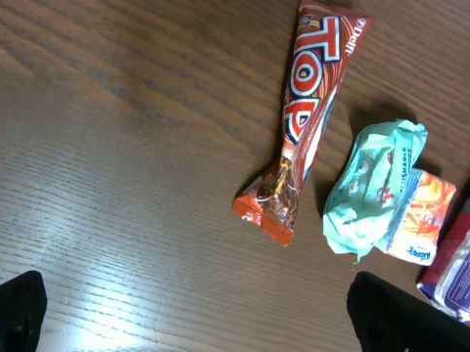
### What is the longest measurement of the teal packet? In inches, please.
approximately 4.5 in

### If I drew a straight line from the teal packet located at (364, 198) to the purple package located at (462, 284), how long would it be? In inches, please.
approximately 4.9 in

